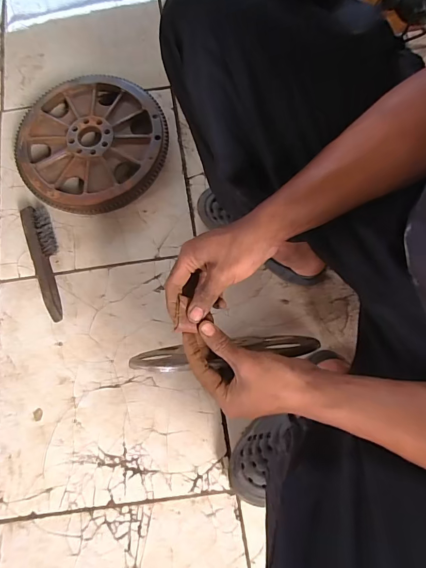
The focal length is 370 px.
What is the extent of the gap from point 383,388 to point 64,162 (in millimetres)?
668

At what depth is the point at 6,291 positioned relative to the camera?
692 mm

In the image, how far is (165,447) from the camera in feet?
2.217

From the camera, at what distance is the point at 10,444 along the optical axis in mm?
652

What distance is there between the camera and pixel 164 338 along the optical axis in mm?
702

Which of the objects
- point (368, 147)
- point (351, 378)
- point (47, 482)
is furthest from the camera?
point (47, 482)

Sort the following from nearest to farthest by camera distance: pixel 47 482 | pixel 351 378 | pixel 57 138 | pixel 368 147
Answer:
pixel 368 147, pixel 351 378, pixel 47 482, pixel 57 138

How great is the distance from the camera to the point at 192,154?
0.771 meters

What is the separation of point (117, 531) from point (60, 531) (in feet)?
0.305

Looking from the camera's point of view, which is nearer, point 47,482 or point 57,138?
point 47,482

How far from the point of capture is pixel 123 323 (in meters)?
0.701

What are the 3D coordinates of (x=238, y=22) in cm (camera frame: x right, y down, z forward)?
(2.4, -24.9, 32.1)

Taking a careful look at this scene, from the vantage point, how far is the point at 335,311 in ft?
2.406

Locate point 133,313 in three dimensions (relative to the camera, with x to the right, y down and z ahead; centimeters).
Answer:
(-15.6, 5.4, 70.6)

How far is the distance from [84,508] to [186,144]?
2.323 feet

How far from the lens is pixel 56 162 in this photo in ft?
2.312

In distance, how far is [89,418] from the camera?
2.198 feet

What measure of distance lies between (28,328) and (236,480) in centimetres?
44.5

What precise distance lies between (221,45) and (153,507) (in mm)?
691

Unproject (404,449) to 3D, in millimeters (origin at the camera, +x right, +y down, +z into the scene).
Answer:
(162, 138, 362)

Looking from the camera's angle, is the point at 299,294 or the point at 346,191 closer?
the point at 346,191

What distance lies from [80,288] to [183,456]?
351 mm

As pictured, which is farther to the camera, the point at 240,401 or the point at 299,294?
the point at 299,294
